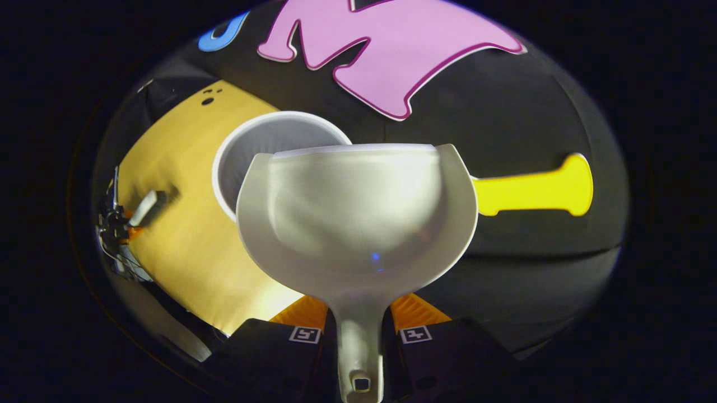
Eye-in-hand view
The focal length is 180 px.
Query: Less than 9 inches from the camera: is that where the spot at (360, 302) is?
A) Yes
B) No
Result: A)
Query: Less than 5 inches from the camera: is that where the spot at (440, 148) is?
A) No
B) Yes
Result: A)
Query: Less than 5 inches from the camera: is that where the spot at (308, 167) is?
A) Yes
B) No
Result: B)
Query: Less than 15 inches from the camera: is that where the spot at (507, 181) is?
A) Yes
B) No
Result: A)
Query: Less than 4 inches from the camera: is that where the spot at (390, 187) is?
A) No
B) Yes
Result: A)
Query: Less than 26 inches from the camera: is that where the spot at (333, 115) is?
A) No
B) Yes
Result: B)
